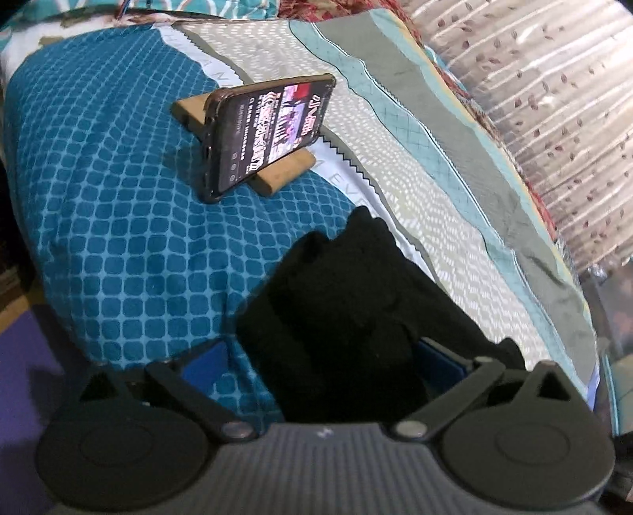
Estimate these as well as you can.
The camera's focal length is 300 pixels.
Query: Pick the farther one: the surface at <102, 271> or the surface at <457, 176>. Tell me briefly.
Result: The surface at <457, 176>, by depth.
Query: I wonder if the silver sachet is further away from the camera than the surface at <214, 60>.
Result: I can't answer that: there isn't a silver sachet in the photo.
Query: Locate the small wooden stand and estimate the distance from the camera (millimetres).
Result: <285, 170>, 229 millimetres
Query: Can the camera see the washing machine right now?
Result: no
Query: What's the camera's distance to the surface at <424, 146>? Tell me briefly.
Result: Around 522 millimetres.
